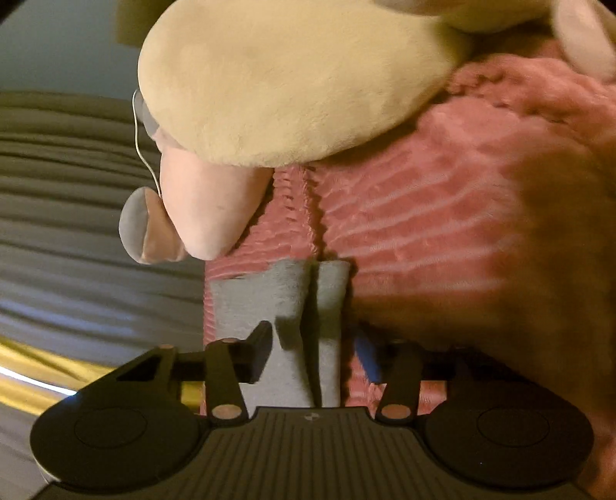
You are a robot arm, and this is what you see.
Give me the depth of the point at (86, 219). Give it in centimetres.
about 102.2 cm
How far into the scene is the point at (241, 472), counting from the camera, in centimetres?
about 4.1 cm
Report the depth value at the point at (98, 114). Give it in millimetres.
about 1105 mm
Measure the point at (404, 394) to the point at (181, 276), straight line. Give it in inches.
about 52.4 in
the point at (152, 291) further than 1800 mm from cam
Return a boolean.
false
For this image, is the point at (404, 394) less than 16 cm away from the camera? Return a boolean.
true
